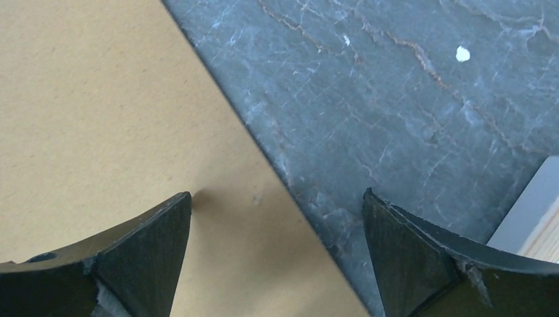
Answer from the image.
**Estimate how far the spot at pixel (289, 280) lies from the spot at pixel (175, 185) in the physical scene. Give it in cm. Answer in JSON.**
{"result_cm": 7.6}

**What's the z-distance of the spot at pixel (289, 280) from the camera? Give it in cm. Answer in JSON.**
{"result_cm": 15.6}

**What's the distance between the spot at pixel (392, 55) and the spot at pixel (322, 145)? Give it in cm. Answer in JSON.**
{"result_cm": 5.5}

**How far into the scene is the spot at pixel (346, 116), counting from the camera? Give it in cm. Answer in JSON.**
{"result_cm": 15.4}

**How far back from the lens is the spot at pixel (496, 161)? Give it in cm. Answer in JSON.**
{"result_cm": 14.7}

